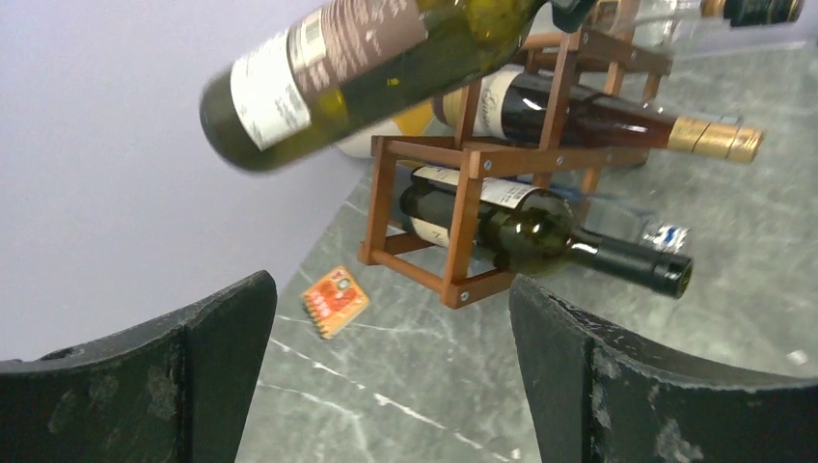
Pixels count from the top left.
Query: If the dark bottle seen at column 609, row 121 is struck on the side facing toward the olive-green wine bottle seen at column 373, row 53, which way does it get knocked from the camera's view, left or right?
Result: right
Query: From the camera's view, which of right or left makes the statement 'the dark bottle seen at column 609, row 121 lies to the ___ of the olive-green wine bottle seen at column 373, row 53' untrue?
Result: left
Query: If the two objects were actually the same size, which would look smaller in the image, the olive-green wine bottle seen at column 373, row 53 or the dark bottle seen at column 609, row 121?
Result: the dark bottle
